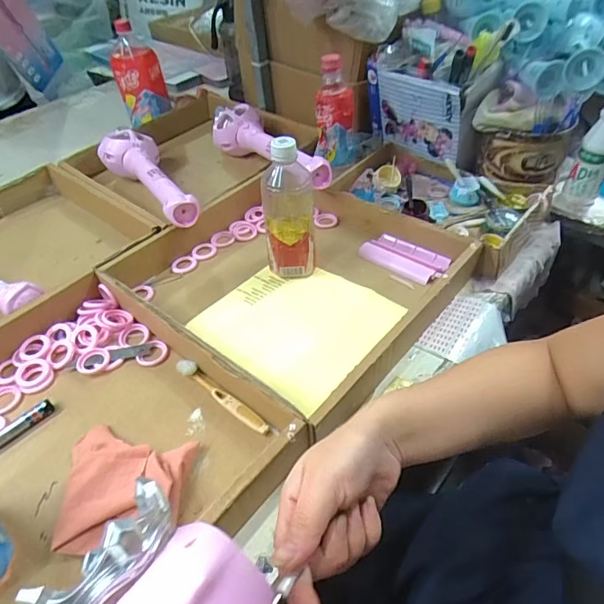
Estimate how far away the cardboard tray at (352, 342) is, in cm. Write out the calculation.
Edge pixels: (151, 238), (356, 411)
Real size ~ 36.5 cm
Size in pixels = sqrt((356 - 151)**2 + (411 - 238)**2) = 268 px
Focal length ~ 450 px
Distance = focal length * real size / size in pixels = 450 * 36.5 / 268 = 61.3 cm
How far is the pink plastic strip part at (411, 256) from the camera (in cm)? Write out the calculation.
Edge pixels: (363, 243), (443, 274)
Real size ~ 12.3 cm
Size in pixels = sqrt((443 - 363)**2 + (274 - 243)**2) = 86 px
Distance = focal length * real size / size in pixels = 450 * 12.3 / 86 = 64.4 cm
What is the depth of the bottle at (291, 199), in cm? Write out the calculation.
Edge pixels: (286, 136), (288, 279)
Real size ~ 18.6 cm
Size in pixels = sqrt((288 - 286)**2 + (279 - 136)**2) = 143 px
Distance = focal length * real size / size in pixels = 450 * 18.6 / 143 = 58.5 cm
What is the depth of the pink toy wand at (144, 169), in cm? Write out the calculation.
Edge pixels: (105, 135), (199, 215)
Real size ~ 20.5 cm
Size in pixels = sqrt((199 - 105)**2 + (215 - 135)**2) = 123 px
Distance = focal length * real size / size in pixels = 450 * 20.5 / 123 = 75.0 cm
